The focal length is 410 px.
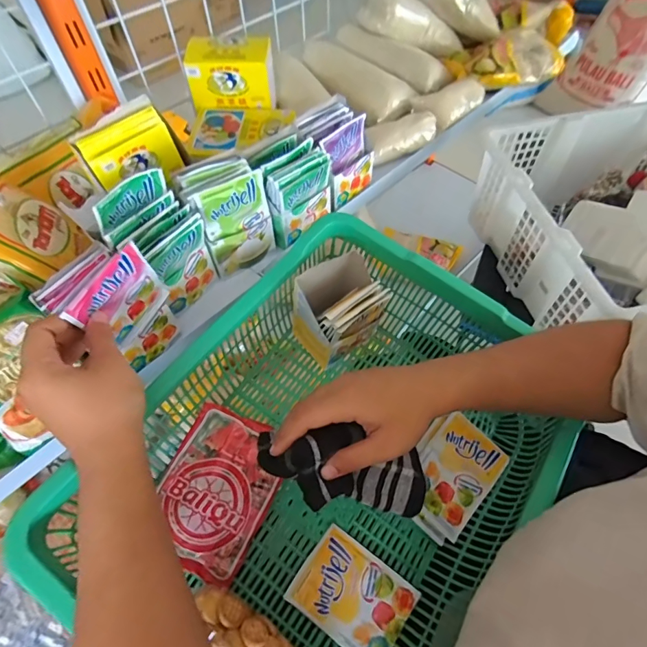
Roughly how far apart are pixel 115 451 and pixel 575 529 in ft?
1.018

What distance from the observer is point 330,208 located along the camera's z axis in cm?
54.0

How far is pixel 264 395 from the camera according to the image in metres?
0.486

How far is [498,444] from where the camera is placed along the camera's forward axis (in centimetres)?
47.0

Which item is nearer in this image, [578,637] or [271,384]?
[578,637]

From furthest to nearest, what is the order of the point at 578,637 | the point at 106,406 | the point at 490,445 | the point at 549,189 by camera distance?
the point at 549,189 > the point at 490,445 > the point at 106,406 > the point at 578,637

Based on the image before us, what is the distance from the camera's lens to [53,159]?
0.486 m

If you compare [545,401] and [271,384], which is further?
[271,384]

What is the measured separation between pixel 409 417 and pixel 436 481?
15.0cm

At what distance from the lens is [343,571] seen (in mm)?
391

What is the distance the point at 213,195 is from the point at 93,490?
0.989 feet

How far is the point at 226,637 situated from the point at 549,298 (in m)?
0.545

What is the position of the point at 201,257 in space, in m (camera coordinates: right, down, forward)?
(-0.142, -0.076, 0.474)

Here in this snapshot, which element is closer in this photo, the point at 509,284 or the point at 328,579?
the point at 328,579

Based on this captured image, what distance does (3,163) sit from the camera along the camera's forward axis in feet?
1.641

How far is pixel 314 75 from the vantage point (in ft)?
2.271

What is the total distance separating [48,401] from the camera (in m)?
0.279

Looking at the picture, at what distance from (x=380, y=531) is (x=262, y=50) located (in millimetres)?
629

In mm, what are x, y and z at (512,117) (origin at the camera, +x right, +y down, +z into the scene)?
(722, -787, 1558)

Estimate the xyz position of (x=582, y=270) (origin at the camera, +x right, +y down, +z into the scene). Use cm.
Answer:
(30.5, -6.2, 48.0)

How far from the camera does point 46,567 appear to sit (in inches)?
11.57

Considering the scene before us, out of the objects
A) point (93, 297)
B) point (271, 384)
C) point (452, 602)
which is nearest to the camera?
point (93, 297)

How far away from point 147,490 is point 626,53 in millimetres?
1850
